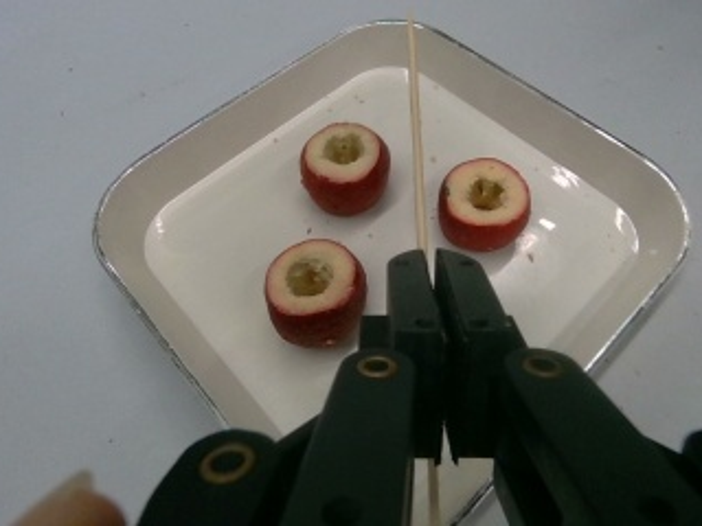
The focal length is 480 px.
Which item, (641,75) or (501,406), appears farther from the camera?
(641,75)

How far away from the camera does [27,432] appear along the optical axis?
0.15 m

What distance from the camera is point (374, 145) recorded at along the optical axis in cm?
15.7

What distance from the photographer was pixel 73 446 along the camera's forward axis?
143 mm

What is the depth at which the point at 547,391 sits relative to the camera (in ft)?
0.20

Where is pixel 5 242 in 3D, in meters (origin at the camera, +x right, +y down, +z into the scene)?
(-0.125, -0.008, 0.180)

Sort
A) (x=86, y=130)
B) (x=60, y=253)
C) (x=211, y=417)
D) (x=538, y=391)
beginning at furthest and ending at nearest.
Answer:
(x=86, y=130)
(x=60, y=253)
(x=211, y=417)
(x=538, y=391)

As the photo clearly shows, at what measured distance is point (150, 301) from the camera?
15.1 centimetres

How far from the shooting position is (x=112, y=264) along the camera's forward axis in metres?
0.15

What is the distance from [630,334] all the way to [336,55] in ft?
0.49

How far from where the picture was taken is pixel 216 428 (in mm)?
141

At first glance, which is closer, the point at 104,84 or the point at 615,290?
the point at 615,290

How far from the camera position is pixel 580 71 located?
19.9 centimetres

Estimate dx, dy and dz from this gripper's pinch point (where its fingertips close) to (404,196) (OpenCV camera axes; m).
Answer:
(0.003, -0.032, 0.058)

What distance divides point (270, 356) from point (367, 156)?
70 millimetres

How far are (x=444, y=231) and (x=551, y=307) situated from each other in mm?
42

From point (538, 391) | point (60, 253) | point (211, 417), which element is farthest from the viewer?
point (60, 253)

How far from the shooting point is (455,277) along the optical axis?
88mm

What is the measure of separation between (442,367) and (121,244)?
4.97 inches

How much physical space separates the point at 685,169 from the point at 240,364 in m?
0.17

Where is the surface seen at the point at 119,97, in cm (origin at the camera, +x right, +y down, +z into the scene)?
(-10.0, -7.2, 21.3)

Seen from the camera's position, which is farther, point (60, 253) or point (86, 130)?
point (86, 130)

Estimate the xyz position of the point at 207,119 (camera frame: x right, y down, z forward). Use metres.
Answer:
(-0.051, -0.052, 0.175)

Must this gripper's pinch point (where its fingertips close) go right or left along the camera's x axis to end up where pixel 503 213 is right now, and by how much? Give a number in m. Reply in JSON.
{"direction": "right", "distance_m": 0.030}

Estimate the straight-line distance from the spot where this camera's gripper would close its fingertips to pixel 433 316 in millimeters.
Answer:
33

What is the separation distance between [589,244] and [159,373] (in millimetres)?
145

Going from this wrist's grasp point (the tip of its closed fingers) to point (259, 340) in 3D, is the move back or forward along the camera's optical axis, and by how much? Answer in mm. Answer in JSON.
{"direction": "forward", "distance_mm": 37}
